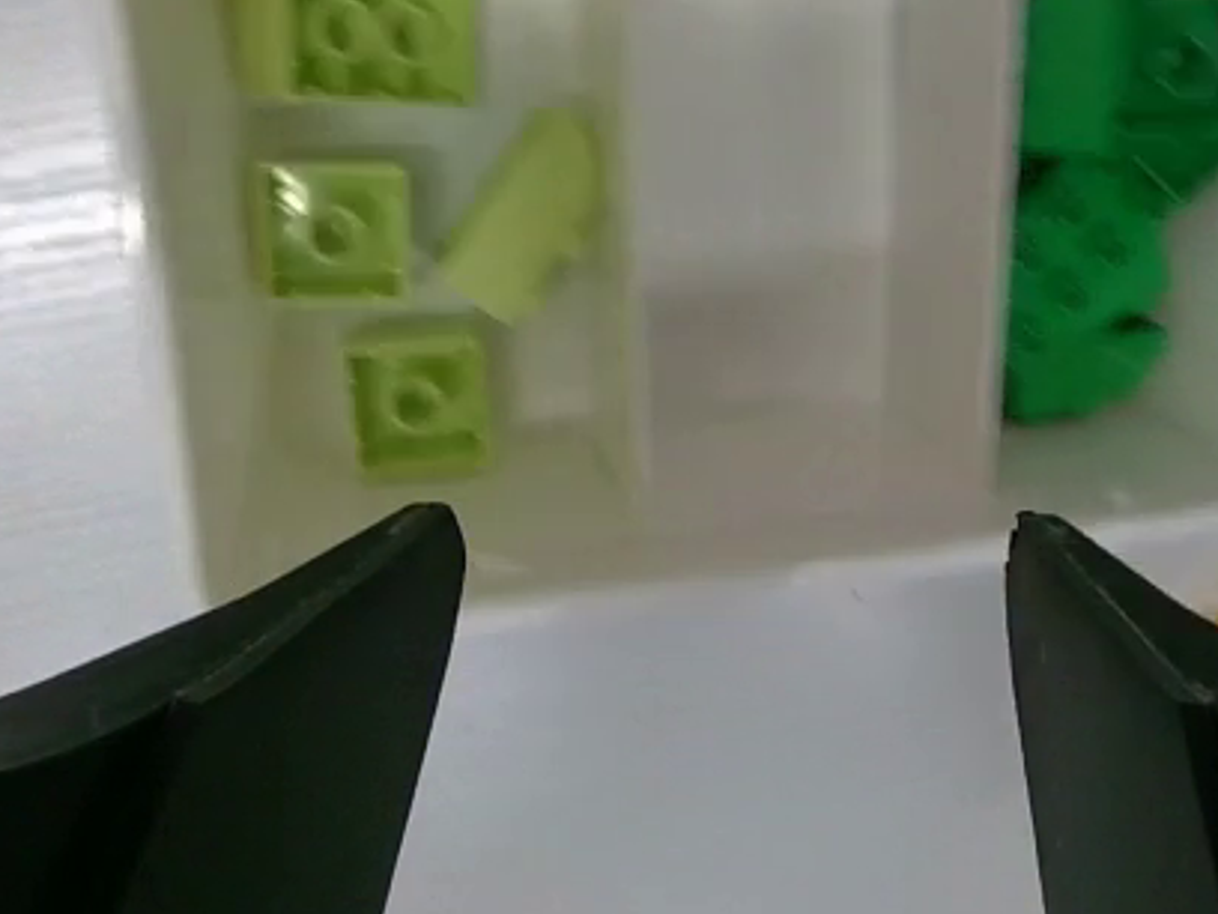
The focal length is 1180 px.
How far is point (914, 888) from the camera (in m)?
0.400
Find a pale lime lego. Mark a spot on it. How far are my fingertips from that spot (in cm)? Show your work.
Where the fingertips would meet: pixel (713, 536), depth ≈ 14.9 cm
Pale lime lego: pixel (332, 22), depth ≈ 25.2 cm
Ahead = object depth - fingertip depth = 25.2 - 14.9 = 10.3 cm
Right of the fingertips ≈ -8.7 cm
Down from the fingertips ≈ -9.9 cm
Total distance = √(ahead² + right² + down²) = √(10.3² + (-8.7)² + (-9.9)²) = 16.7 cm
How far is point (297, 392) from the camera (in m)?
0.289
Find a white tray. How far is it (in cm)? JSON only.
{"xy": [765, 377], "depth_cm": 33.0}
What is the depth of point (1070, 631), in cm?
11.3
